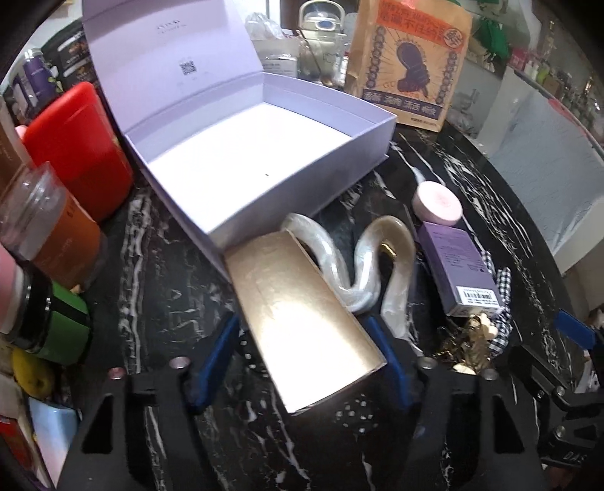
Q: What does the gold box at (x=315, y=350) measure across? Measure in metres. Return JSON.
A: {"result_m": 0.042}
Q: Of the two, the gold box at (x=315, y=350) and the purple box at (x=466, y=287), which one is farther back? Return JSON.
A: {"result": "purple box"}
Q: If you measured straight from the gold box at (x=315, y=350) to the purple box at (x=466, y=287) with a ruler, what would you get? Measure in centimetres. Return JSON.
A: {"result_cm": 10.9}
